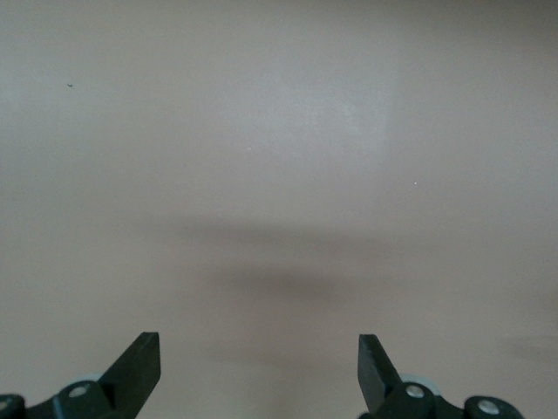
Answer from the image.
What's the front-to-back distance from pixel x=270, y=41 to pixel x=78, y=300, relative to the camera? The gap is 80mm.
How far off is pixel x=379, y=243 from whoever took this picture? 557mm.
Looking at this photo, what's the depth of pixel x=334, y=373? The camera is 595mm from pixel x=334, y=373.
Distance of pixel x=379, y=243 relative to pixel x=331, y=132? Straight line: 197mm.
If I drew a straight line from pixel x=78, y=300 to pixel x=393, y=181, how long would it be? I'd say 584mm.
What's the as-the-crow-flies distance from pixel x=270, y=41 to pixel x=334, y=373? They're about 563mm apart.
Compute the depth of pixel x=393, y=181 in camera coordinates. 541mm or so.
For this image, determine the depth of pixel x=331, y=132. Maybe 534mm.
